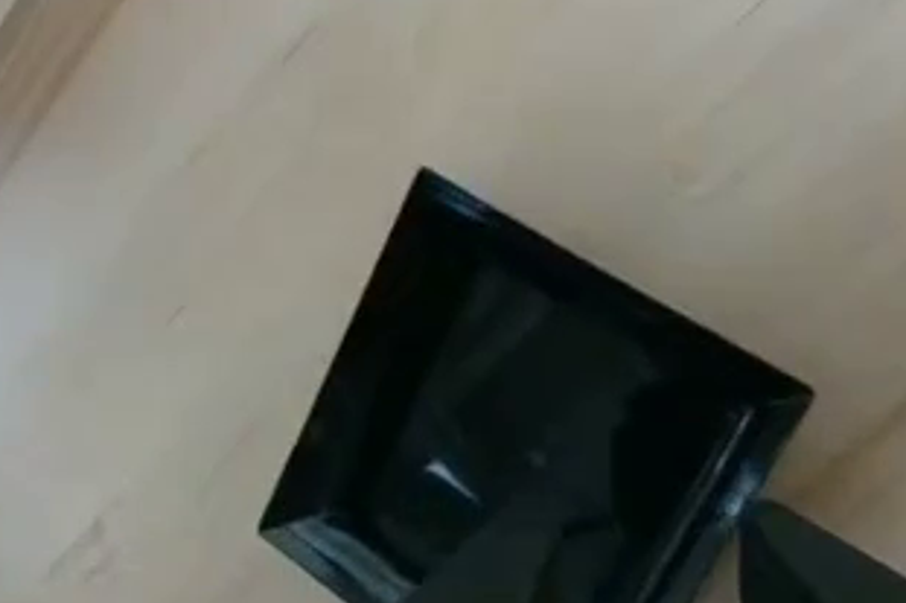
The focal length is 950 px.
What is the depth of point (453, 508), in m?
0.14
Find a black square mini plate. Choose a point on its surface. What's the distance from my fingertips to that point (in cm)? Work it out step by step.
Where the fingertips would meet: pixel (657, 537), depth ~ 11.0 cm
Black square mini plate: pixel (508, 359), depth ~ 13.7 cm
Forward = object depth - fingertip depth = 13.7 - 11.0 = 2.7 cm
Right of the fingertips ~ -1.9 cm
Down from the fingertips ~ -2.1 cm
Straight-line distance = sqrt(forward**2 + right**2 + down**2) = sqrt(2.7**2 + (-1.9)**2 + (-2.1)**2) = 3.9 cm
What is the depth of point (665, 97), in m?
0.14
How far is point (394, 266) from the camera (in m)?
0.13
